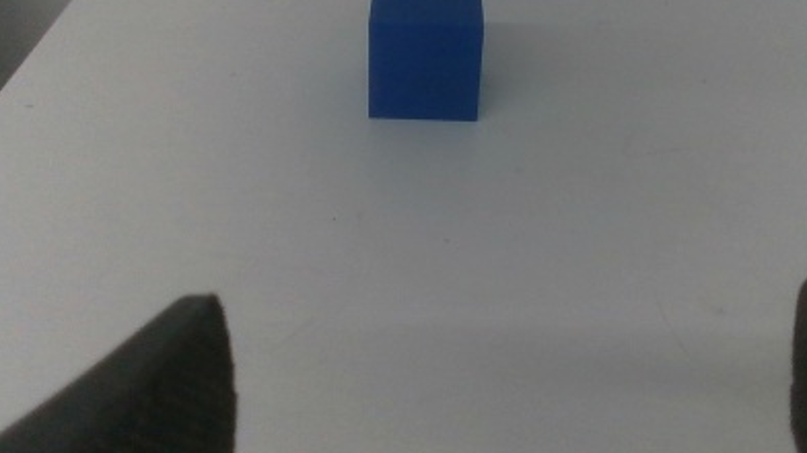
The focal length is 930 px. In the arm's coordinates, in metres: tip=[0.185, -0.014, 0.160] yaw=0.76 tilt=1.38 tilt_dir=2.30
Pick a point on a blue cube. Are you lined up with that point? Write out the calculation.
Blue cube: at (427, 48)
Going straight down, the gripper lands: below the image
Offset right in the image ≈ -0.021 m
Offset up in the image ≈ 0.282 m
Image right, in the arm's axes = (cos(yaw), sin(yaw)) = (cos(0.76), sin(0.76)) = (0.725, 0.689)
Image up, in the arm's axes = (-sin(yaw), cos(yaw)) = (-0.689, 0.725)
Move = offset right × image right + offset up × image up = -0.021 × (0.725, 0.689) + 0.282 × (-0.689, 0.725) = (-0.210, 0.190) m
Goal = tip + move = (0.185, -0.014) + (-0.210, 0.190) = (-0.025, 0.176) m
Distance to move = √((-0.210)² + 0.190²) = 0.283 m
Lined up (within 0.02 m)? 0.283 ≥ 0.02, so no
